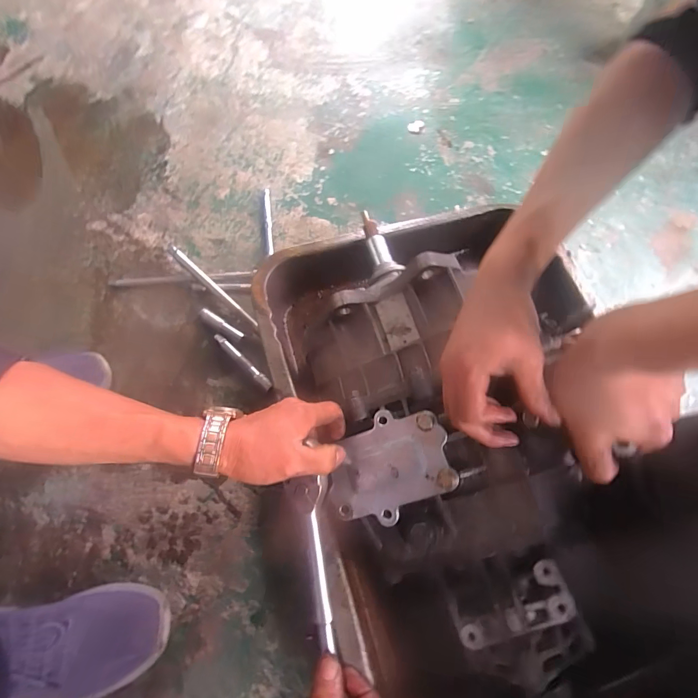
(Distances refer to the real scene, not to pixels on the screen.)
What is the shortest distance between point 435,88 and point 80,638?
106.8 cm

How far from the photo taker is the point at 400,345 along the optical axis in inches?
16.59

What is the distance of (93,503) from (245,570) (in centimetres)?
21.8

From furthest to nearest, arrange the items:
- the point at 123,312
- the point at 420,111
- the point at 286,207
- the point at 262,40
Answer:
the point at 262,40 > the point at 420,111 > the point at 286,207 > the point at 123,312

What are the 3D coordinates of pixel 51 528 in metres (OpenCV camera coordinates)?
(-0.377, 0.228, 0.493)

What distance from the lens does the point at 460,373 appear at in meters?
0.296

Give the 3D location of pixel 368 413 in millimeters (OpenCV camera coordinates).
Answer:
(20, 67, 401)

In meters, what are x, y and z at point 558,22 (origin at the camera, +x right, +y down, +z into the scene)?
(0.495, -0.770, 0.917)

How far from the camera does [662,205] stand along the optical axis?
0.728 meters

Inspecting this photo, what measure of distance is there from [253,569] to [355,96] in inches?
34.54

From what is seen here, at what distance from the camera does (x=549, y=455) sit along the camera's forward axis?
0.358 meters

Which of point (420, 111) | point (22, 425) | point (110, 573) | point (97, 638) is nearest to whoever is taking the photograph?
point (22, 425)

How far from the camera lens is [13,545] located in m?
0.483

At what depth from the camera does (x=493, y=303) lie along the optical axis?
0.960 ft

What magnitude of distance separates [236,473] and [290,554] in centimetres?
22.7

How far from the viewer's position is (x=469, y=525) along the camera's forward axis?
0.361 meters

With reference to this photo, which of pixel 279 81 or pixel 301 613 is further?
pixel 279 81

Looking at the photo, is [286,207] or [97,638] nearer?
[97,638]

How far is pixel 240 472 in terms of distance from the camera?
0.318 metres

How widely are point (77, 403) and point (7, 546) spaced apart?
33.5 centimetres

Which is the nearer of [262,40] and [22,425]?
[22,425]

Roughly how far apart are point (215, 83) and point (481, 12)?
664 mm

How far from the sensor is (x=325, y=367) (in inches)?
17.52
